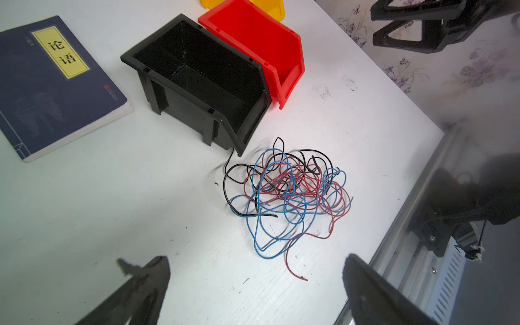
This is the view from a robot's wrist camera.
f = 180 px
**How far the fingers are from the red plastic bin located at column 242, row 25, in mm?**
~400mm

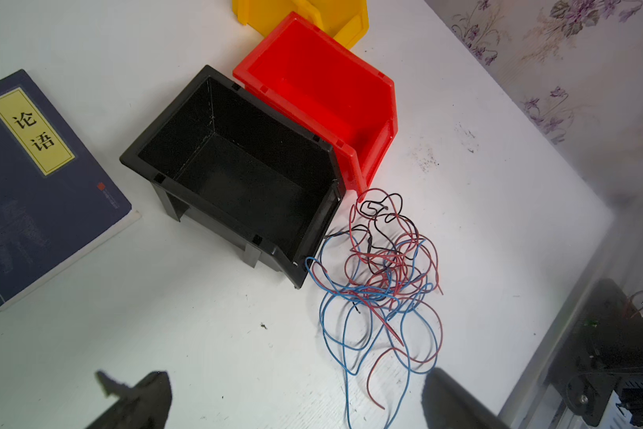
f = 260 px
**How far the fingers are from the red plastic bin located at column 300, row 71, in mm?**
~345mm

